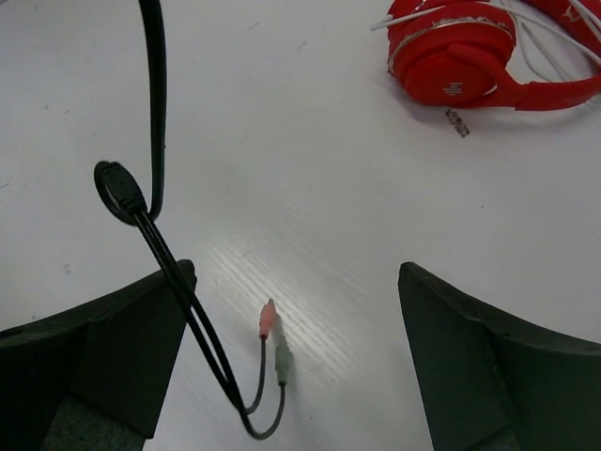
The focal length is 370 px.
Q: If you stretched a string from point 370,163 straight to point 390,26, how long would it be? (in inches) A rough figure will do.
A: about 5in
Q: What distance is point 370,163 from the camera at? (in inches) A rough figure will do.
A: about 12in
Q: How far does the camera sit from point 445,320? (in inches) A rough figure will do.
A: about 4in
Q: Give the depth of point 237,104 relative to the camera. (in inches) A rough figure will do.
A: about 14in
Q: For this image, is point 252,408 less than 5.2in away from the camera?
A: no
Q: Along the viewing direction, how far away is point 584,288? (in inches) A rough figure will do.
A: about 9in
